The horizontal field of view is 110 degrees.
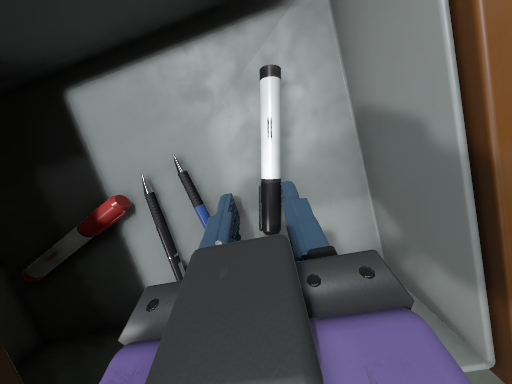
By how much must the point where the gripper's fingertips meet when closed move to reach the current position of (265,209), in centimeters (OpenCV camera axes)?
(0.5, 0.7, -0.5)

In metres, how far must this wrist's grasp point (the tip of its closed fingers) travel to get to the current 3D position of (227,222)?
0.046

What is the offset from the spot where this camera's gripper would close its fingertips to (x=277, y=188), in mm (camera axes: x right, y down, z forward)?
(15, -11, -9)

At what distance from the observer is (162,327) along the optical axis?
60mm

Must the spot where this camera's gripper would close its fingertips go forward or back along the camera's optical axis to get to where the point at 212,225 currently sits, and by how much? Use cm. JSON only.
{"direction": "back", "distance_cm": 4.0}

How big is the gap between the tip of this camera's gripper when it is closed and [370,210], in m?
0.102

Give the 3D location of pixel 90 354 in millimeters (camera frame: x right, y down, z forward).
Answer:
(-162, 159, 176)

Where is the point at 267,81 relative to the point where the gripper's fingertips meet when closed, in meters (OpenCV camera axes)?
(0.006, -0.092, -0.022)

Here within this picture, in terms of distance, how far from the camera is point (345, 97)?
150 mm

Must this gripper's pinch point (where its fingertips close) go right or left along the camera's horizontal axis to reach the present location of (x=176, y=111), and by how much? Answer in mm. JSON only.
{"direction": "left", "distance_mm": 74}

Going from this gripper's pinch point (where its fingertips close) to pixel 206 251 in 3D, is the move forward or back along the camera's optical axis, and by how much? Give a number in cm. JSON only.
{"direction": "back", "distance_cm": 10.3}

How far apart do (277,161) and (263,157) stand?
0.039 feet

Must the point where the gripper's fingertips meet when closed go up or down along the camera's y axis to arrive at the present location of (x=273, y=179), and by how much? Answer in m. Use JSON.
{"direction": "up", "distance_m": 0.018}

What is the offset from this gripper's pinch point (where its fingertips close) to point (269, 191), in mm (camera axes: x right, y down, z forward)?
(8, -8, -9)

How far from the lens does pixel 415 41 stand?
0.083 m

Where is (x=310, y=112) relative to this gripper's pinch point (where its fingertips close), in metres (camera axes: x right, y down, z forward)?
(0.044, -0.076, -0.004)

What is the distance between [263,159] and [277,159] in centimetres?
1.1

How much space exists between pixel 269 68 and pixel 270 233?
5.12 inches

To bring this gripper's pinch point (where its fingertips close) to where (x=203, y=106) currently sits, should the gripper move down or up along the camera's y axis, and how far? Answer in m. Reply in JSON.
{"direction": "up", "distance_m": 0.083}

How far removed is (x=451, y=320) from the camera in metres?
0.108
